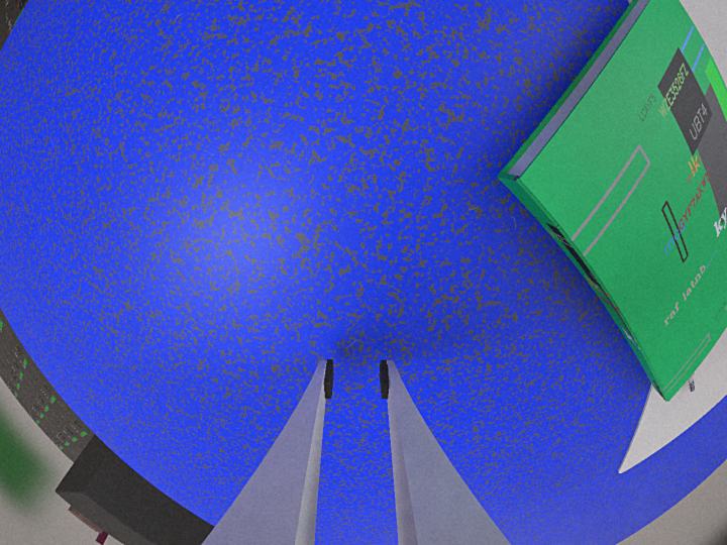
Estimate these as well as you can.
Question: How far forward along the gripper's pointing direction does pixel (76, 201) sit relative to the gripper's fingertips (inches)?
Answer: 0.5 inches

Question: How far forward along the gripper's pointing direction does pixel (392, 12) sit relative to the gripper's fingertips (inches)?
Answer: 0.3 inches

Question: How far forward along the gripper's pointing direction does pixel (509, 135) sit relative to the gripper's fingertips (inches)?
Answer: 0.2 inches

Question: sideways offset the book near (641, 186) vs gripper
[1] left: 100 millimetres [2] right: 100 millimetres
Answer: [2]

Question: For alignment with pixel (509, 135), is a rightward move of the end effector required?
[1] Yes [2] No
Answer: [1]

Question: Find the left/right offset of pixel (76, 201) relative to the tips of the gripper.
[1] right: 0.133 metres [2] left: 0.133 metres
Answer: [2]

